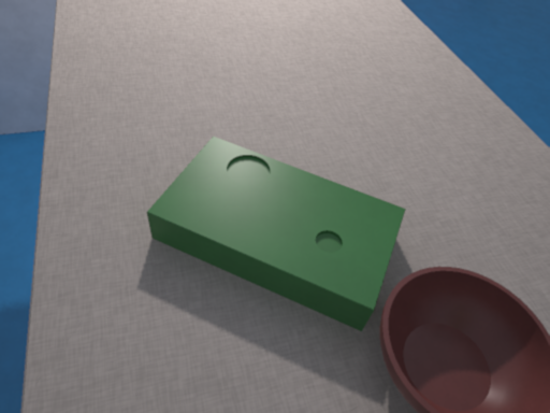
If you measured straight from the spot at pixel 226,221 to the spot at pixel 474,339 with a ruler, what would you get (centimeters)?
22.4
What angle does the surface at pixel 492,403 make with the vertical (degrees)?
51
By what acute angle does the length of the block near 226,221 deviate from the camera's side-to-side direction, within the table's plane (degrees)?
24
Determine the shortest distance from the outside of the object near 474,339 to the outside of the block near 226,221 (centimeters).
0.6
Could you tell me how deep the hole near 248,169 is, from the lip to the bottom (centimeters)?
0.4
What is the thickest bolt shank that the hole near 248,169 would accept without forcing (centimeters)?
4.1
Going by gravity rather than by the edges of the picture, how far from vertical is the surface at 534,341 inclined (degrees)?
13
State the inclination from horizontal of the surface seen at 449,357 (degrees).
0
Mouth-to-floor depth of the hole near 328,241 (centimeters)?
0.4
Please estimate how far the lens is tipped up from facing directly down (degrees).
41
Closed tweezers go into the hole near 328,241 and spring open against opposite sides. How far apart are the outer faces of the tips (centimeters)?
2.3
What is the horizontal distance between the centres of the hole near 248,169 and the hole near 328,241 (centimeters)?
10.5
